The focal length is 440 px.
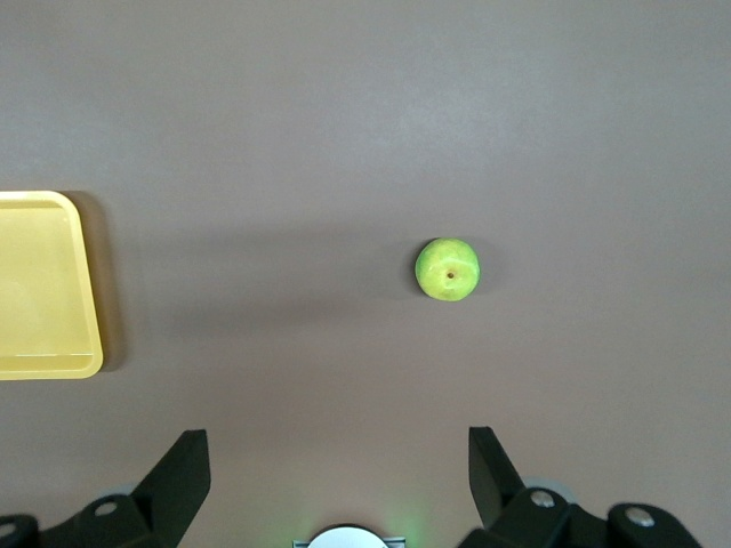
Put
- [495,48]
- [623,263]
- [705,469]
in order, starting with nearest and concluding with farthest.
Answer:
[495,48] → [623,263] → [705,469]

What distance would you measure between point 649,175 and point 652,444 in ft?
1.36

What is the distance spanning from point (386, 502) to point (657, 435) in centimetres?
43.6

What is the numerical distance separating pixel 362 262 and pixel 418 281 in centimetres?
8.7

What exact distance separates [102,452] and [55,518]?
156 mm

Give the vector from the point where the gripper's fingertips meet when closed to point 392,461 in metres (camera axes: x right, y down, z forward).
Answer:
(0.049, 0.232, 0.526)

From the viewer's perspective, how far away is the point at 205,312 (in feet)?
2.07

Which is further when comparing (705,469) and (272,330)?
(705,469)

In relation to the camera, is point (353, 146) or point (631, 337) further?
point (631, 337)

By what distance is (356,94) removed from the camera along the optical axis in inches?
22.02

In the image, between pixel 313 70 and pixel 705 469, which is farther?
pixel 705 469

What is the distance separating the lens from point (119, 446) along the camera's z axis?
68.6 centimetres

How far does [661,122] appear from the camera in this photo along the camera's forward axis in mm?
566

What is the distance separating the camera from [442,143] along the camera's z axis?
574mm

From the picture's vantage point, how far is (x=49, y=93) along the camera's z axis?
56.0 cm

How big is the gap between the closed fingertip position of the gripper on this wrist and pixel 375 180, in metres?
0.46

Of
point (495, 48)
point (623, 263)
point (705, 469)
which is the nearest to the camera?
point (495, 48)

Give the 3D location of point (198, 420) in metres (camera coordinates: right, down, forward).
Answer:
(-0.260, 0.222, 0.673)

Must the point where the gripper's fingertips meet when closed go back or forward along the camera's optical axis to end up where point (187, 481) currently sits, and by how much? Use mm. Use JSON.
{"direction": "back", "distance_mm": 32}

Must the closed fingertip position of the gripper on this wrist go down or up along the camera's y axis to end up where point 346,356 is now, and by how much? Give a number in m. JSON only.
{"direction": "down", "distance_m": 0.059}

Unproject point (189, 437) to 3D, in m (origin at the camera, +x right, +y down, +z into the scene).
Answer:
(-0.057, 0.052, 0.140)

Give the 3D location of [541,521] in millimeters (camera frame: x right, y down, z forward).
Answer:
(38, 54, 96)

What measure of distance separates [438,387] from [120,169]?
0.54m

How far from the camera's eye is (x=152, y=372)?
2.146 ft

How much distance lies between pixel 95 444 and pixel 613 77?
2.982 feet

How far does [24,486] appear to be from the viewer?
27.68 inches

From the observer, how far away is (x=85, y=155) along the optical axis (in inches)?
22.78
